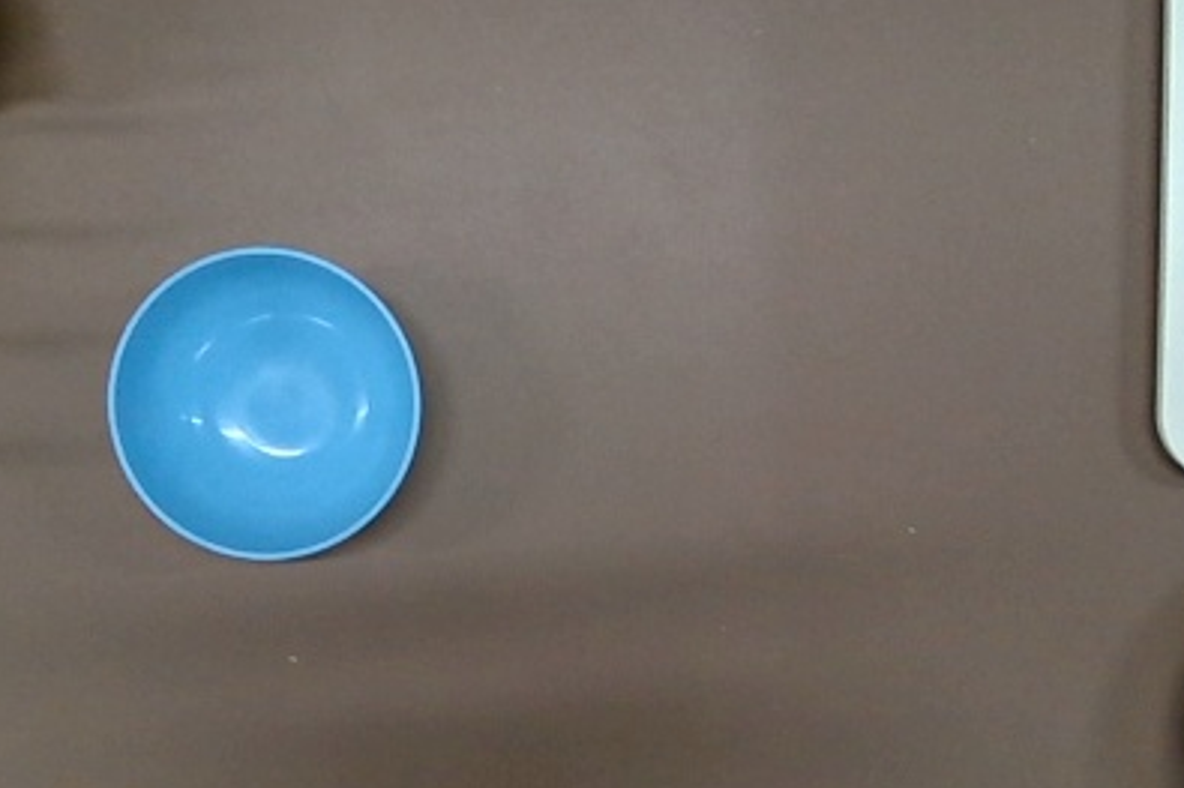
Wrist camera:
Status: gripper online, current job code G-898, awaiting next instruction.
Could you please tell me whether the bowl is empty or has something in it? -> The bowl is empty.
From where this photo was taken, how far away is the round blue bowl near (268, 402)? Answer in metres. Round it. -> 0.54
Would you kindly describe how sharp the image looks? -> Slightly soft and a little grainy.
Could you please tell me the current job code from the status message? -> The current job code is G-898.
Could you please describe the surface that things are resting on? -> They are resting on a plain brownish surface that looks like cloth with a few soft creases.
The round blue bowl near (268, 402) — how wide is it in reality? Answer in metres. Round it. -> 0.14
